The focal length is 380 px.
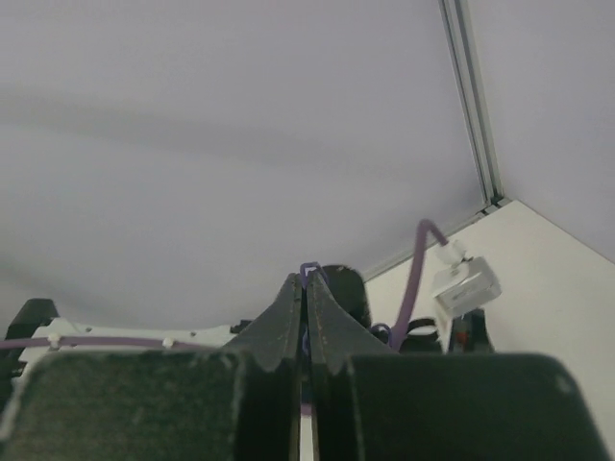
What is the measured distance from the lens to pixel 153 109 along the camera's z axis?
0.558 metres

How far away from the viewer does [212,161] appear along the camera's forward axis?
24.58 inches

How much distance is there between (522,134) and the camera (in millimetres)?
612

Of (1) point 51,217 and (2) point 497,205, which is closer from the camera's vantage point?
(1) point 51,217

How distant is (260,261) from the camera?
763 mm

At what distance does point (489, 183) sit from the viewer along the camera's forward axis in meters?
0.773

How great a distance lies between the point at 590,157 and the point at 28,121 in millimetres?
781

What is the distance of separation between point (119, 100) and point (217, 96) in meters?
0.140

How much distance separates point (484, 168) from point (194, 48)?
577mm

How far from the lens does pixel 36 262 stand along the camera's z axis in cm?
64.6

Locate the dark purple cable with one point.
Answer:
(307, 266)

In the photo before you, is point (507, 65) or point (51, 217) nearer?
point (507, 65)

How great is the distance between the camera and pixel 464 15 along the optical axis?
571 millimetres

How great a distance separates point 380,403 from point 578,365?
1.986ft

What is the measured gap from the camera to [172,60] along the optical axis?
530 mm

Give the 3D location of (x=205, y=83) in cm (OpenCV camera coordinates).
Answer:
(-15.4, -22.7, 55.6)

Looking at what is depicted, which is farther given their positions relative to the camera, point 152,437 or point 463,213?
point 463,213

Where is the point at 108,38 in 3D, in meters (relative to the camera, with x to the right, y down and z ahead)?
(-0.269, -0.264, 0.498)
